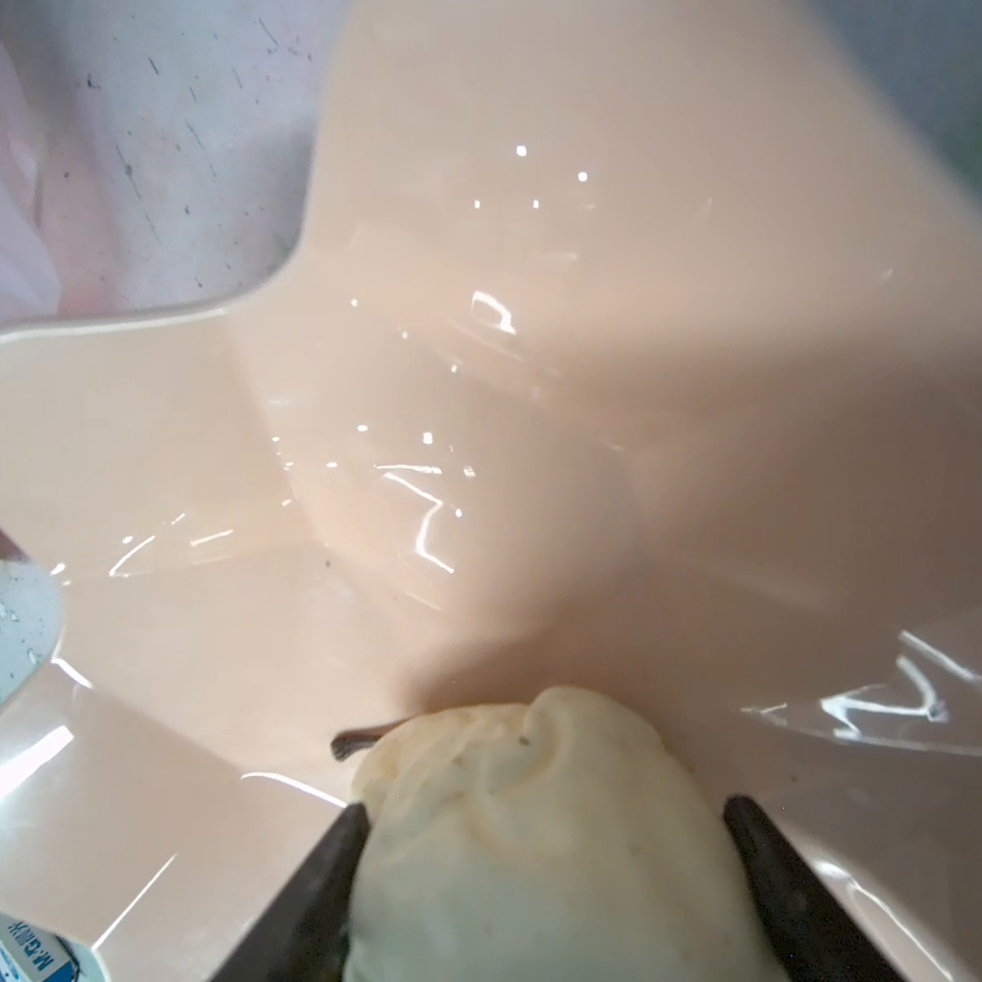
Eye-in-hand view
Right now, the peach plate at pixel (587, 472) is 0.057 metres from the gripper tips.
